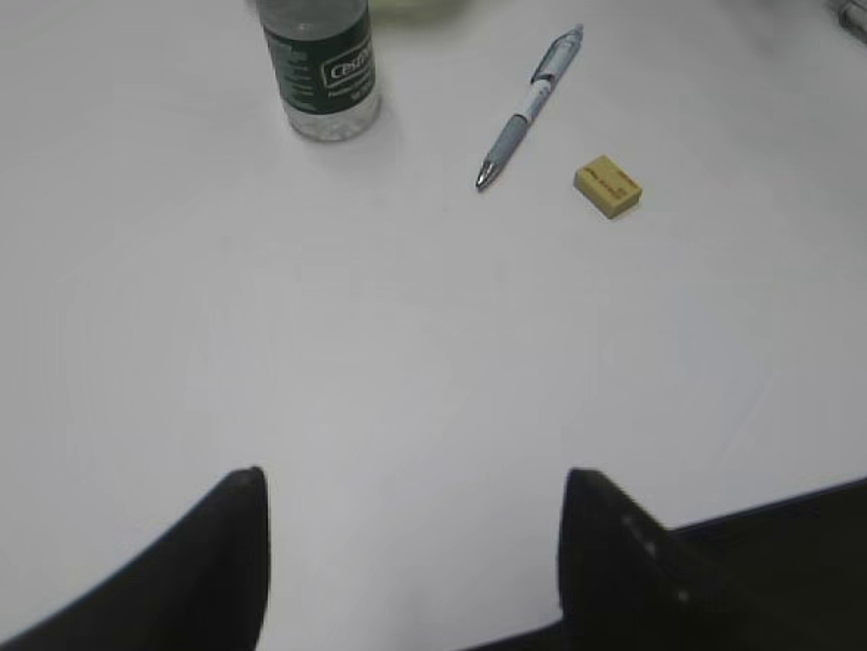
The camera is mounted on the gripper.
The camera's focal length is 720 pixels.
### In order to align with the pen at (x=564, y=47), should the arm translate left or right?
It's right for the pen at (x=564, y=47).

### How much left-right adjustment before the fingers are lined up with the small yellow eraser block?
Should be 4.3 inches right.

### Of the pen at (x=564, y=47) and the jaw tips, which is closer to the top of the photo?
The pen at (x=564, y=47) is closer to the top edge than the jaw tips.

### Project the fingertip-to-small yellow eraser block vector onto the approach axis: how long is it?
Around 12.0 inches to go.

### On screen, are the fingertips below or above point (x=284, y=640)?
In the picture, the fingertips are above point (x=284, y=640).

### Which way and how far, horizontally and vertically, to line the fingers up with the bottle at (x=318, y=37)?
Move the gripper 1.7 inches left and 3.2 inches up.

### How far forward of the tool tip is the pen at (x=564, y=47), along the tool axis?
The pen at (x=564, y=47): 15.3 inches.

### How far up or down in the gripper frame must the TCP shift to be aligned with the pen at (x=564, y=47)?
Shift 3.0 inches up to line up.

